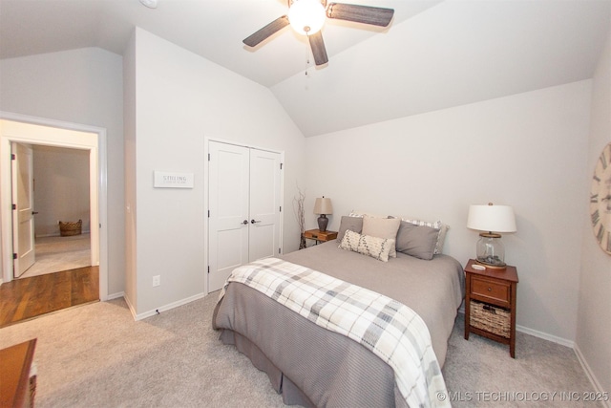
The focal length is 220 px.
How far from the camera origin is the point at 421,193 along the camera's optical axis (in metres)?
2.83

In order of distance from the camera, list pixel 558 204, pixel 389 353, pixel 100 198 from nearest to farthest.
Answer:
pixel 389 353
pixel 558 204
pixel 100 198

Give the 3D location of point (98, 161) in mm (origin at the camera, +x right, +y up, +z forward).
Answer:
(-2458, 499, 2584)

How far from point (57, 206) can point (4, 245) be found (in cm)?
457

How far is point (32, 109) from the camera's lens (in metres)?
2.20

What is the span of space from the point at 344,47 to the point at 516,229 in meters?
2.66

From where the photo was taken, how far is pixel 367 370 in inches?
42.5

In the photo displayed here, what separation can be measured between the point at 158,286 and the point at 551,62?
4406mm

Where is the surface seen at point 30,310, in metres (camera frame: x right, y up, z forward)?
(-3.01, -1.16, 2.38)

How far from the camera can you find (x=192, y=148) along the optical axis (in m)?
2.65

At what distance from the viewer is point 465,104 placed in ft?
8.17

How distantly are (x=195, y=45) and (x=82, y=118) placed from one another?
1.53m

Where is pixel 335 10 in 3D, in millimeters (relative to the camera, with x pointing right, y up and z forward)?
(196, 1260, 1413)

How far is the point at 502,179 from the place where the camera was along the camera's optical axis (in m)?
2.29

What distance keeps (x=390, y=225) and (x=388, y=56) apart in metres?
1.88

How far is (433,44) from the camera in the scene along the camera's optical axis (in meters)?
2.11

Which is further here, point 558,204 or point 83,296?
point 83,296

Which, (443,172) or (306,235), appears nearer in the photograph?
(443,172)

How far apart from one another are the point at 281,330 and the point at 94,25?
3246 mm

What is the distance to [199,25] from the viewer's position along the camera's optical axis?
217 centimetres

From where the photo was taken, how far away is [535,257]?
2.15 m

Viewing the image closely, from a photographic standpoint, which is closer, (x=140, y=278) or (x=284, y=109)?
(x=140, y=278)

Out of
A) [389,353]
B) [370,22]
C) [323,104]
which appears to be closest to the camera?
[389,353]
